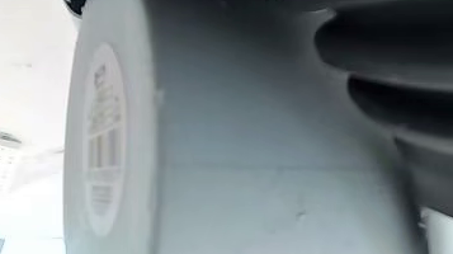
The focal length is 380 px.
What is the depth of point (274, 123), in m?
0.07
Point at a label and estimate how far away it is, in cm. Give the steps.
Pixel: (105, 135)
Edges: (101, 235), (108, 45)
Apparent size = √((108 - 101)² + (235 - 45)²) = 190 px
Actual size ≈ 4.0 cm
Distance from the camera = focal length · actual size / apparent size = 380 · 4.0 / 190 = 8.0 cm
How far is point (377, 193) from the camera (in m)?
0.08
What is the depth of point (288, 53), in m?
0.08
